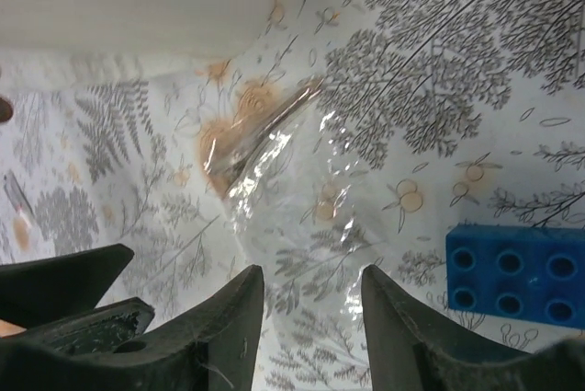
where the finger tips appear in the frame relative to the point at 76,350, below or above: Above.
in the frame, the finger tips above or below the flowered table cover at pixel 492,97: Below.
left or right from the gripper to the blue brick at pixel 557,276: Right.
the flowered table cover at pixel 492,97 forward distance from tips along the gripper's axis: 0.053 metres.
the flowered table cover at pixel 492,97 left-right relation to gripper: Right.
